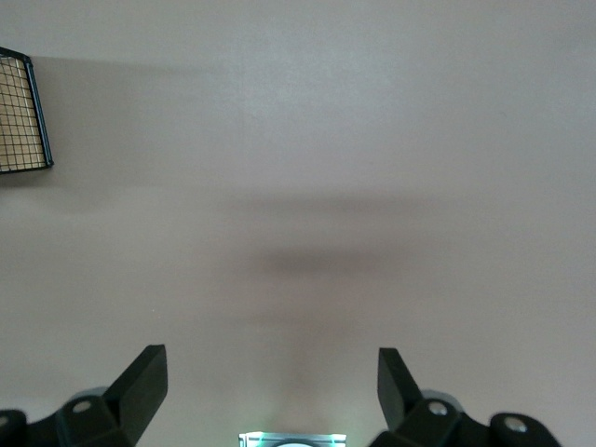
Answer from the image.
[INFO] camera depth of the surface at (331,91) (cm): 50.0
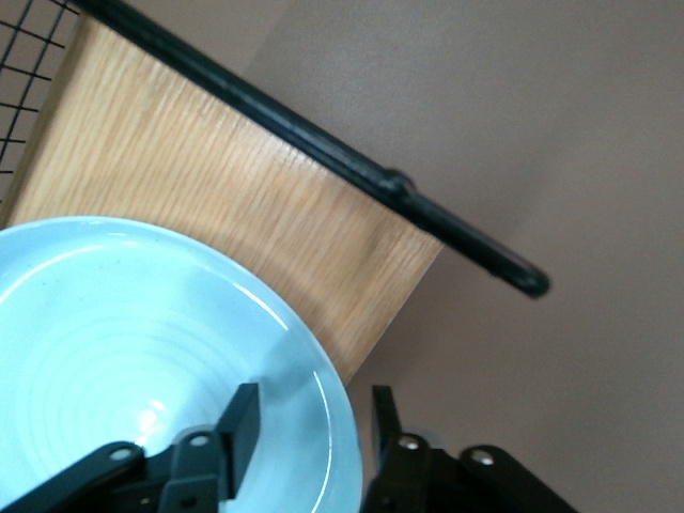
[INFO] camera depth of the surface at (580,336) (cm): 30.6
